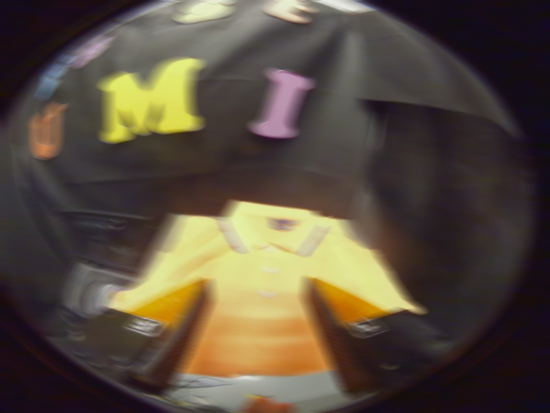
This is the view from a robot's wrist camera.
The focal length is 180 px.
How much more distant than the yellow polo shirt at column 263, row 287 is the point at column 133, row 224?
12.1 centimeters
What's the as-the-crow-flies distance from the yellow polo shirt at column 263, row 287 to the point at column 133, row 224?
32.0 centimeters
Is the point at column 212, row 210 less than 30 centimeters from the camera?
nope
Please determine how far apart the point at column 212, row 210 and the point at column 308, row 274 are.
54.7 centimeters
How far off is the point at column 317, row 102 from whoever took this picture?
50.9 centimeters
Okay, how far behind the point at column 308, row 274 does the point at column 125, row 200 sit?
35.1 centimeters
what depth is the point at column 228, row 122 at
51.4 centimeters
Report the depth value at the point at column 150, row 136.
46.6 centimeters
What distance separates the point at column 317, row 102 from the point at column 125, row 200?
82.9 centimeters
